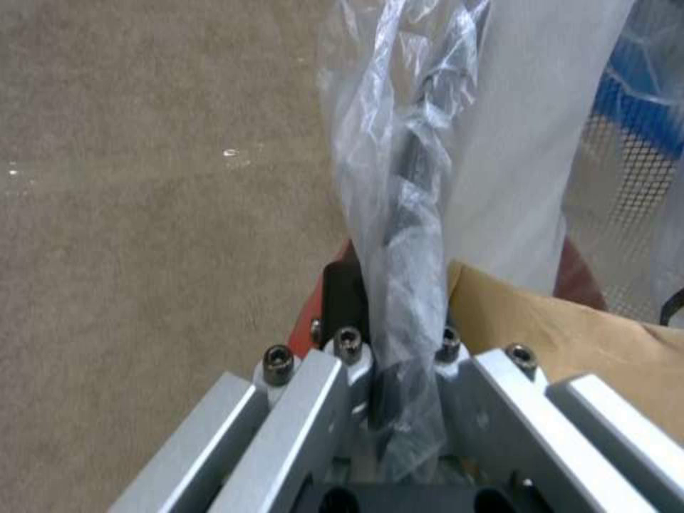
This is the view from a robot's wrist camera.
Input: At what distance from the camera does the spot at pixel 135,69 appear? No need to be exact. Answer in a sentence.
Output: The camera is 59 centimetres from the spot at pixel 135,69.
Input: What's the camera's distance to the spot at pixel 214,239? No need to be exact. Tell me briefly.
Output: Looks like 51 centimetres.
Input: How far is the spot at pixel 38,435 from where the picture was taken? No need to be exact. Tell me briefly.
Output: Around 36 centimetres.
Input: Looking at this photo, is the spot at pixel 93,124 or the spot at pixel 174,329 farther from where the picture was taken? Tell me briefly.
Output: The spot at pixel 93,124, I'd say.
